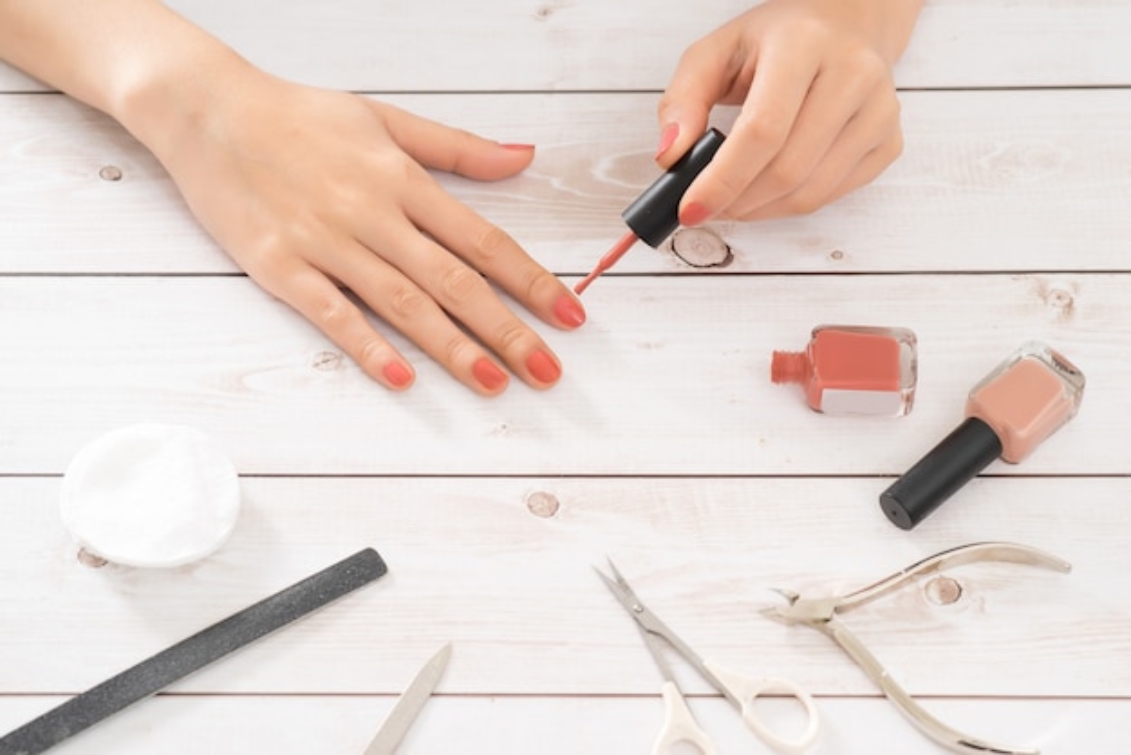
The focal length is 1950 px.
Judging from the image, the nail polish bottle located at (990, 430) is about 0.076 metres long.
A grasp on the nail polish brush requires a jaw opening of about 0.015 metres.
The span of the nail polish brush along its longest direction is 0.069 metres.
